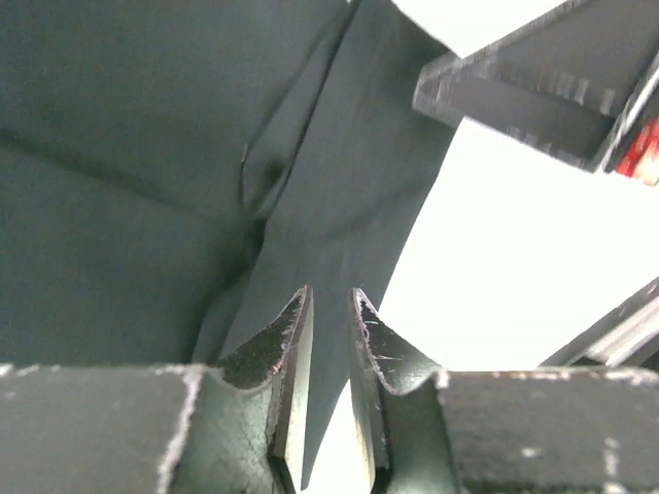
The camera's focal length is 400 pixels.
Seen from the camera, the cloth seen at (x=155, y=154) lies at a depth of 0.17 m.
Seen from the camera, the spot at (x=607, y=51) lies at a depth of 0.13 m.
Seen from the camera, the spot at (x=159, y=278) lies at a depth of 0.18 m.
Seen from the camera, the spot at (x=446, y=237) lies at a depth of 0.25 m.
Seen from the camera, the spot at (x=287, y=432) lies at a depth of 0.07 m.
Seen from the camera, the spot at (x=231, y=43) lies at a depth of 0.18 m.
